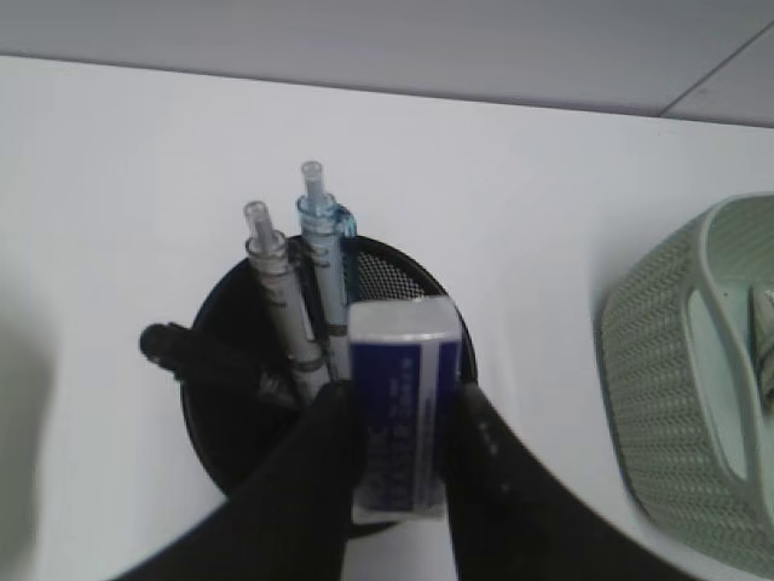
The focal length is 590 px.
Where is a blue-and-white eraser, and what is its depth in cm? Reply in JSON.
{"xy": [404, 341], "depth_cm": 10.7}
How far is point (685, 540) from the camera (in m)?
0.25
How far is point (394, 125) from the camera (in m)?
0.31
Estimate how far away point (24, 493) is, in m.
0.22
